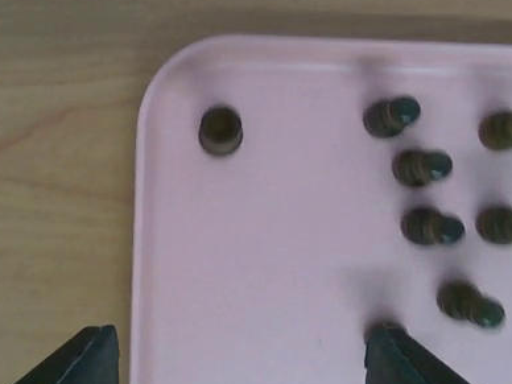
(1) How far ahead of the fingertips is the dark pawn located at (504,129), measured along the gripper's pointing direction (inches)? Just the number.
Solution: 4.1
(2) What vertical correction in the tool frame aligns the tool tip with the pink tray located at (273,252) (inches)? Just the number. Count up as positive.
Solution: -1.5
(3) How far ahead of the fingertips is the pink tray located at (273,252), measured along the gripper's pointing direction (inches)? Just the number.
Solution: 3.6
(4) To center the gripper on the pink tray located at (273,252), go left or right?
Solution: right
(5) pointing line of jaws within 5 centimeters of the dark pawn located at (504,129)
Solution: No.
